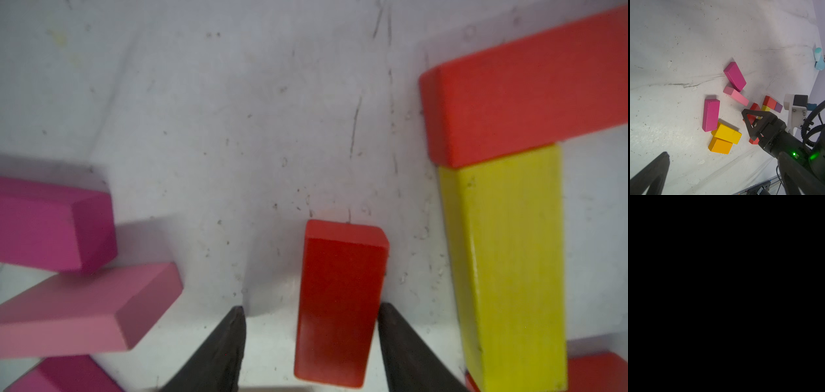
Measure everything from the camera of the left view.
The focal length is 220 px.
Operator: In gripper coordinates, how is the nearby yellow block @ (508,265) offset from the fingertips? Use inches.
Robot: Seen from the gripper's frame, the fingertips reach the nearby yellow block @ (508,265) by moving 2.6 inches right, 1.4 inches up and 0.3 inches back.
